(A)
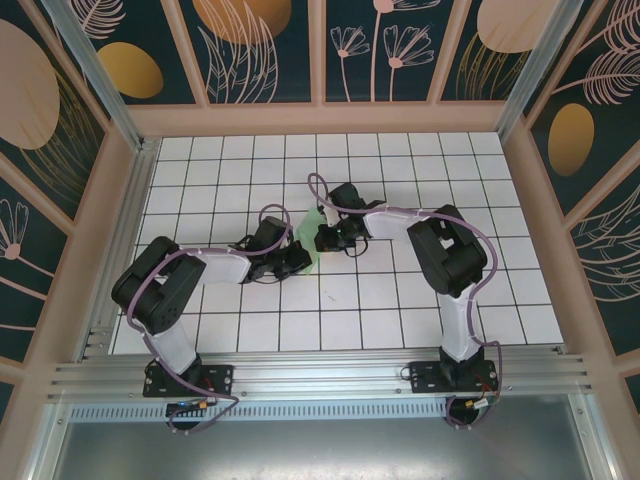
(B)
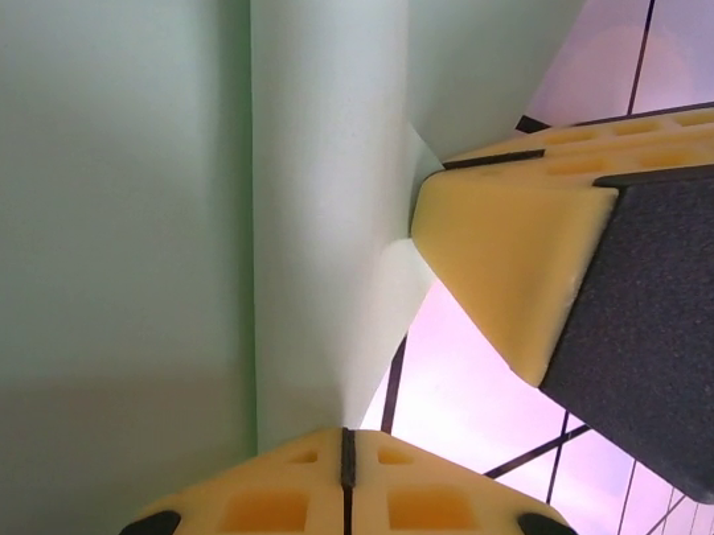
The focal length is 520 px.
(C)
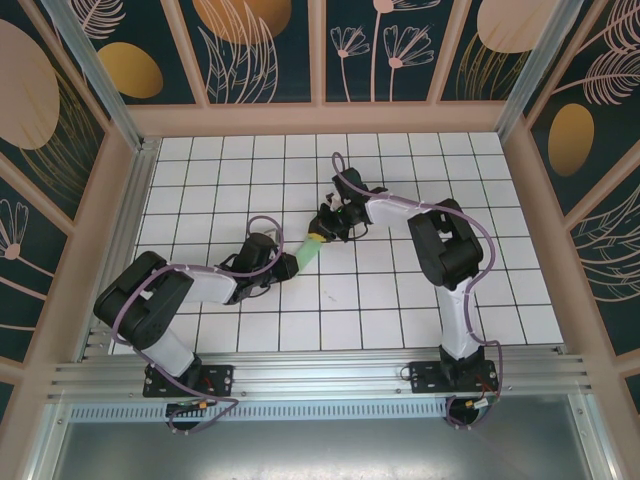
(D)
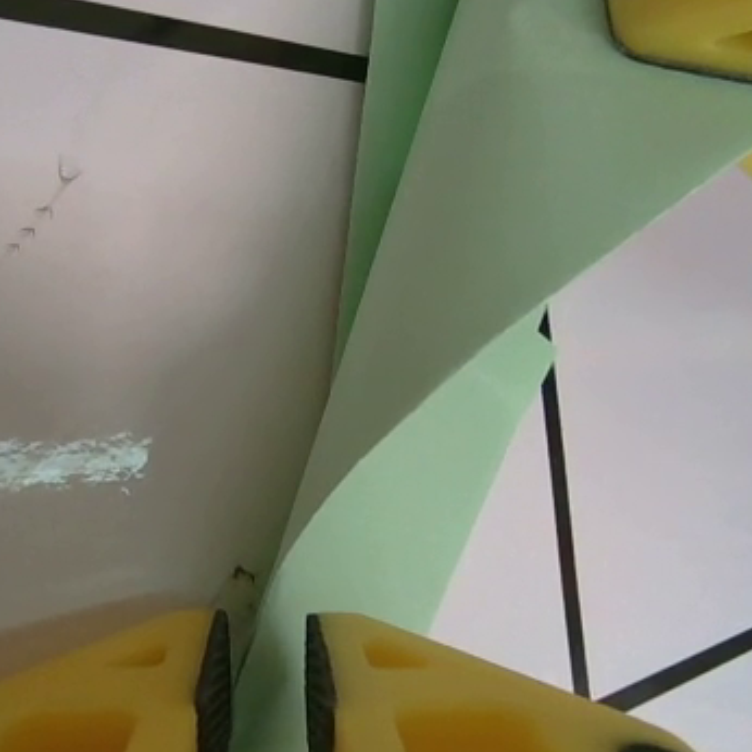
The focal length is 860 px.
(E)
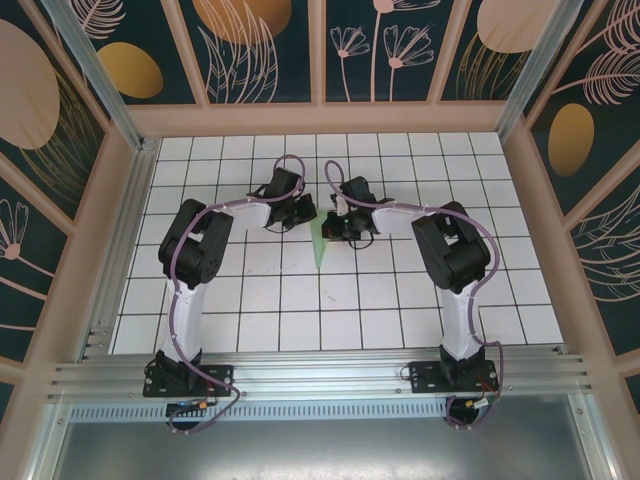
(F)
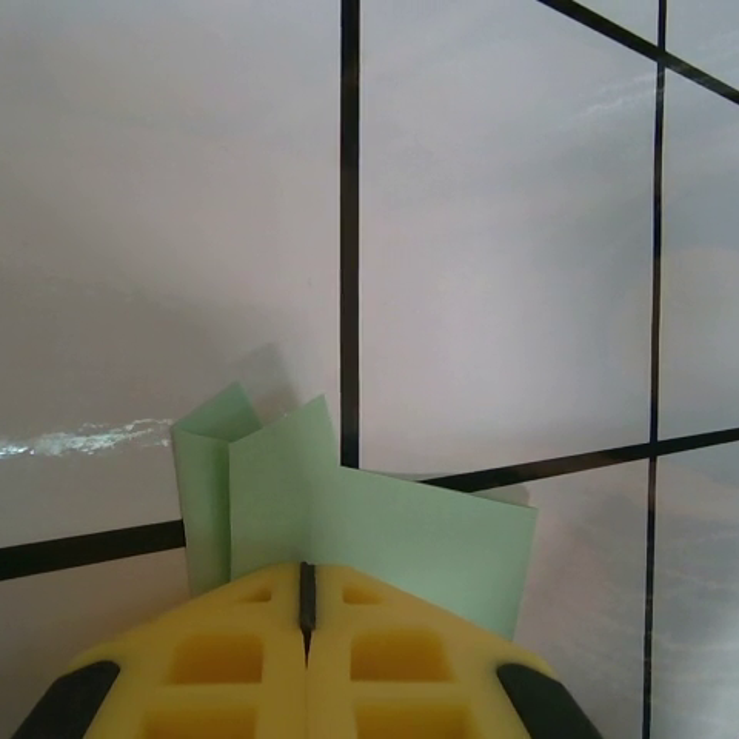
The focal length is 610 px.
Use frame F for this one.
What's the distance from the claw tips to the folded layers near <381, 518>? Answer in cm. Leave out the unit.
1.9
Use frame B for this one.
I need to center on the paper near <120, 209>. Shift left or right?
left
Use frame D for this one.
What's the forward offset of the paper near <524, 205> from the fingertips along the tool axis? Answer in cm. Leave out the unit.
2.4
